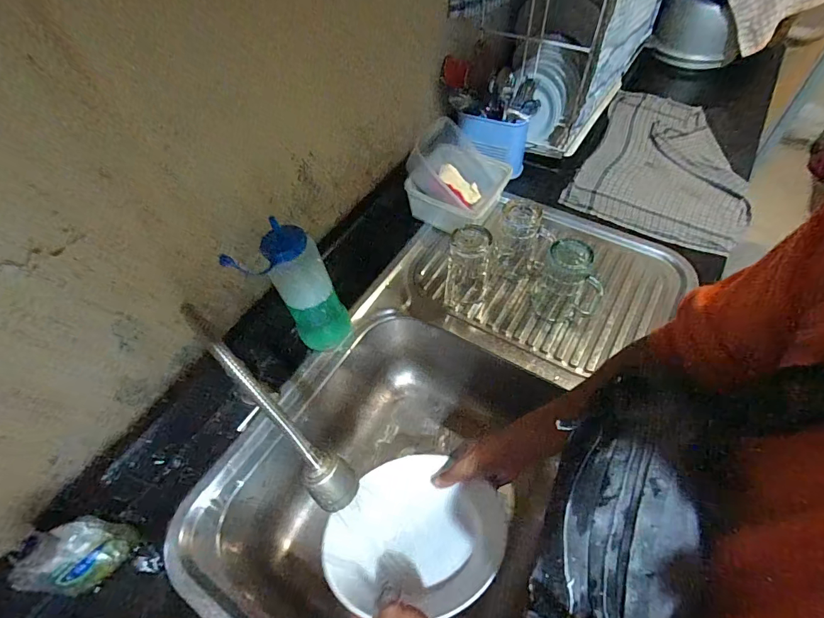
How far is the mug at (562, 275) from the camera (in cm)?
65.5
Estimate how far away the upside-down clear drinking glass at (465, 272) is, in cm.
68.4
